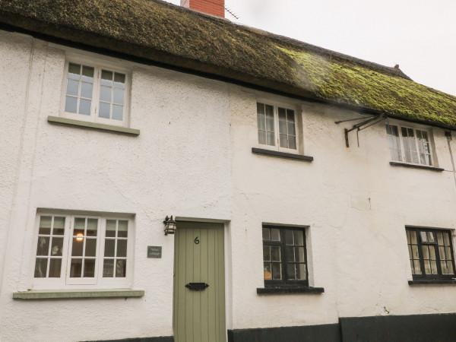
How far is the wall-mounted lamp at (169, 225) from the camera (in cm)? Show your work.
Edges: (168, 216), (170, 234)
True size ≈ 29.3 cm
Size in pixels = √((170 − 168)² + (234 − 216)²) = 18 px
Focal length ≈ 410 px
Distance = focal length × true size / size in pixels = 410 × 29.3 / 18 = 667.4 cm
